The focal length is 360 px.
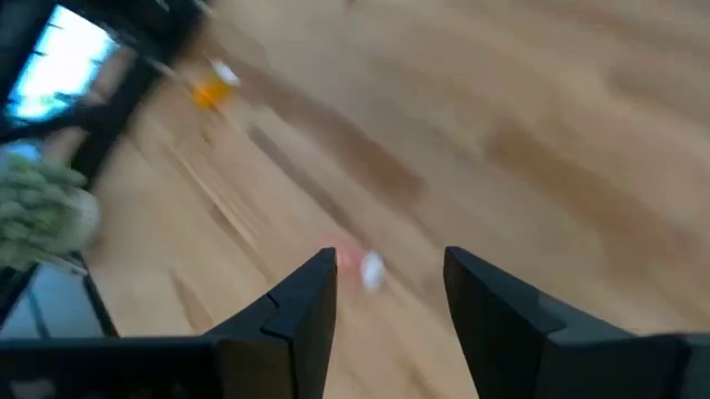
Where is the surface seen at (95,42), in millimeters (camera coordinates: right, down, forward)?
(-497, -292, 659)

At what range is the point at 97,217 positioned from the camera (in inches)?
20.35

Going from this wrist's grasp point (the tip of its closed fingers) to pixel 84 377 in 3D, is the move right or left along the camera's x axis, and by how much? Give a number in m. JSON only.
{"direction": "left", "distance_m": 0.038}

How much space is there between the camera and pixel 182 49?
0.535 m

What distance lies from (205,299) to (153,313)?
9.3cm

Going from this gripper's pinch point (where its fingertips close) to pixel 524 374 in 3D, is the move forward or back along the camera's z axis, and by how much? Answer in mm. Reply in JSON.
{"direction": "back", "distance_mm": 45}

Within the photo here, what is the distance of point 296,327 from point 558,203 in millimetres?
270

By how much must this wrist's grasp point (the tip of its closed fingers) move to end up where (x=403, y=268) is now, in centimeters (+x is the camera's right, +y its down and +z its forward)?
(2.5, 4.3, 20.9)

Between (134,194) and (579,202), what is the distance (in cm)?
55.2

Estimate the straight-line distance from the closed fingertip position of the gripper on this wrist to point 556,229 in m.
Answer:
0.213

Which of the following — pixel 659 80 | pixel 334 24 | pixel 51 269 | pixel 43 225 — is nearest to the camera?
pixel 659 80

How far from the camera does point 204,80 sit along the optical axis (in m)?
0.496

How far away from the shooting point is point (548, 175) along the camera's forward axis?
0.927 feet

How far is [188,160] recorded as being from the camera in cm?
47.7

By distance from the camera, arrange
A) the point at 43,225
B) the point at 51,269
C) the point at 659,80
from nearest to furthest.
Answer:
the point at 659,80
the point at 43,225
the point at 51,269

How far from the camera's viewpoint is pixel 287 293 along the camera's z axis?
7.4 centimetres

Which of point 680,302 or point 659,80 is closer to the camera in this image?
point 680,302

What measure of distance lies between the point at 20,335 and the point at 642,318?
2.705 feet

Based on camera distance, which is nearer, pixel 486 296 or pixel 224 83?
pixel 486 296

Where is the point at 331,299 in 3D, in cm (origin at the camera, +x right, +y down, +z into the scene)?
(-0.8, 2.5, 8.9)

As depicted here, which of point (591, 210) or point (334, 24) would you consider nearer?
point (591, 210)

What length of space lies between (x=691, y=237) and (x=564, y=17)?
0.199 meters

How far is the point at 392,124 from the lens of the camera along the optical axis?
353 mm

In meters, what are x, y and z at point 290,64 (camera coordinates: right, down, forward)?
(-0.088, -0.162, 0.430)

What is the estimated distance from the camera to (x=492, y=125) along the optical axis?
0.310 meters

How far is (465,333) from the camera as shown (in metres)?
0.089

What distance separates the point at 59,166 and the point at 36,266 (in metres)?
0.243
